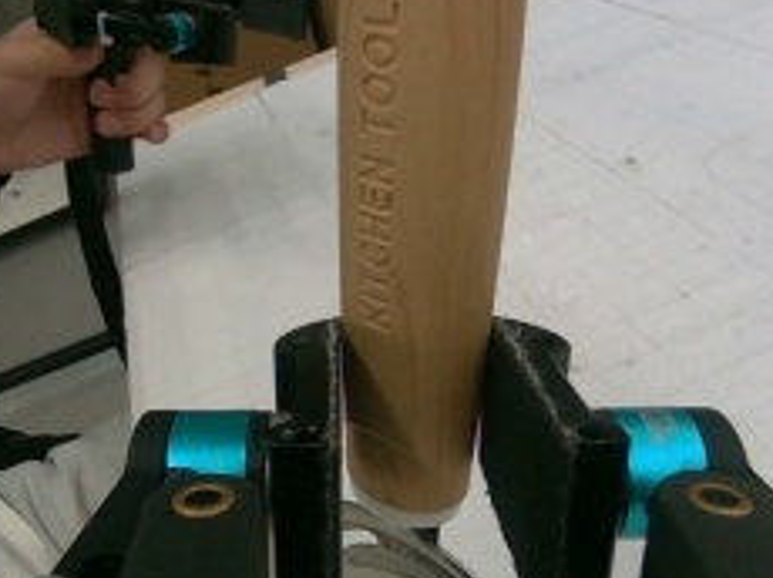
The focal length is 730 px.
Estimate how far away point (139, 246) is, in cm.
43.4
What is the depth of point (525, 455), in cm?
8.6
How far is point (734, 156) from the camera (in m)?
0.327
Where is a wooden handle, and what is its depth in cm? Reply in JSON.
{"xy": [431, 5], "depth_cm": 7.8}
